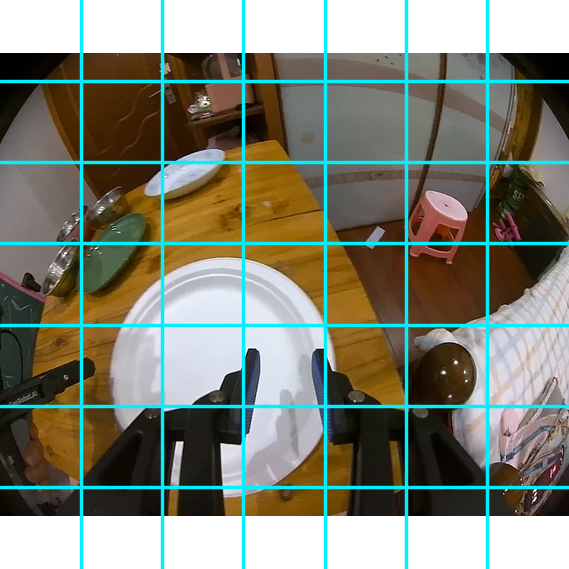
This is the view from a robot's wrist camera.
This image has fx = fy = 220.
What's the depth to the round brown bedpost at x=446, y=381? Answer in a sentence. The photo places the round brown bedpost at x=446, y=381 at a depth of 235 mm.
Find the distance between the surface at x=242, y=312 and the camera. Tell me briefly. The surface at x=242, y=312 sits 206 mm from the camera.
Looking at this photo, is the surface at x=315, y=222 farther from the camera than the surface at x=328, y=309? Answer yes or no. Yes.
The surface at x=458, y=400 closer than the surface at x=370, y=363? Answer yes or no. No.
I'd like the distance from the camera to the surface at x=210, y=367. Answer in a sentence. Relative to the camera, the surface at x=210, y=367 sits at a depth of 185 mm.
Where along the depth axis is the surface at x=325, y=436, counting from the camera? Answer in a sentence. The estimated depth of the surface at x=325, y=436 from the camera is 146 mm.
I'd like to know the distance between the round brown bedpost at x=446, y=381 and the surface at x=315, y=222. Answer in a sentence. Measured in 3D, the distance from the round brown bedpost at x=446, y=381 to the surface at x=315, y=222 is 292 mm.
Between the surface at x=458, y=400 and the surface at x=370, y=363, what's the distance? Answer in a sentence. The distance of the surface at x=458, y=400 from the surface at x=370, y=363 is about 211 mm.
